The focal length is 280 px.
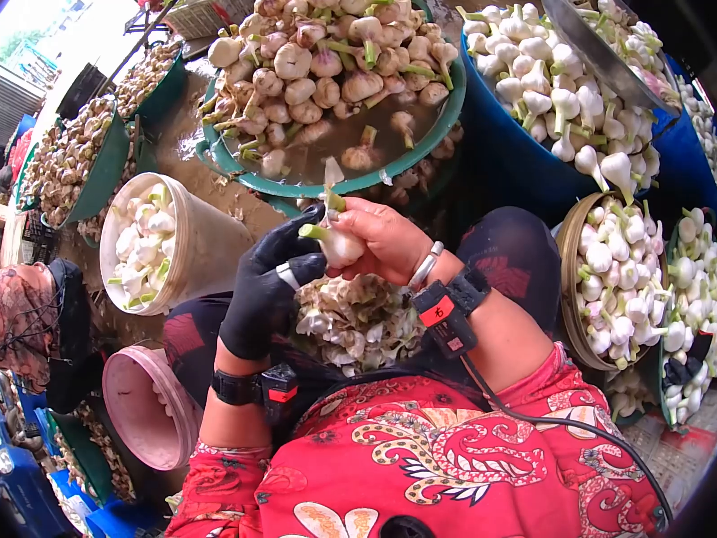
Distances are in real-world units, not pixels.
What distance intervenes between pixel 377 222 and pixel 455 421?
0.688 ft

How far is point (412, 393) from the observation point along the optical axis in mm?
297

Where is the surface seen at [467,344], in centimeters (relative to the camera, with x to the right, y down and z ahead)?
(9.5, 6.6, 22.1)

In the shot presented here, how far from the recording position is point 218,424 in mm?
233

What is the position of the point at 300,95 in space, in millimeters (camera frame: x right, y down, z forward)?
(-85, -263, 351)

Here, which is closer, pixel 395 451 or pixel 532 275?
pixel 395 451

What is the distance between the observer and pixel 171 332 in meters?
0.312

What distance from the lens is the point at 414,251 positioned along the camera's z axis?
25.8 cm

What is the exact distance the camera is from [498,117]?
0.404 metres

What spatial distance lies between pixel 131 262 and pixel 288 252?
42.5 centimetres

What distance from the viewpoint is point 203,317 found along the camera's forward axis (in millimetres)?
338

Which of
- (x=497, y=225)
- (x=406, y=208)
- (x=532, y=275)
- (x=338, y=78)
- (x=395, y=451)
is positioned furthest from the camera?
(x=406, y=208)

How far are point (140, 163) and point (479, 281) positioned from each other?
108.3 cm

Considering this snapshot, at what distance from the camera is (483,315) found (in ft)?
0.789

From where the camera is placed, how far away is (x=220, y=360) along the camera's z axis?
251 mm

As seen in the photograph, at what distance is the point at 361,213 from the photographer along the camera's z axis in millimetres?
263

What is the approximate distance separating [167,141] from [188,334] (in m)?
1.044

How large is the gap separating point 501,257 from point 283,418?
29.6cm

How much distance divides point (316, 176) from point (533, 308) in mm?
367

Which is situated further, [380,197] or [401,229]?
[380,197]

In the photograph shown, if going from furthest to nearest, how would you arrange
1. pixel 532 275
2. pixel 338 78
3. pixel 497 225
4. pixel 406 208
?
pixel 406 208 > pixel 338 78 > pixel 497 225 > pixel 532 275

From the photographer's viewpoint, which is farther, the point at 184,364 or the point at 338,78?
the point at 338,78

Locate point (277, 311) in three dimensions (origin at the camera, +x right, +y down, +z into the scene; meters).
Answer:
(-0.076, 0.040, 0.249)
